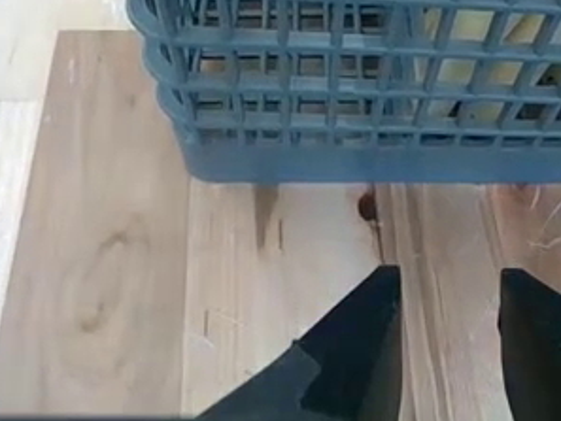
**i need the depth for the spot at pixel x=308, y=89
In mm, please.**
About 143 millimeters.

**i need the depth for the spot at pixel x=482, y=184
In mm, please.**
About 179 millimeters.

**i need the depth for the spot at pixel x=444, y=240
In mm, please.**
About 171 millimeters.

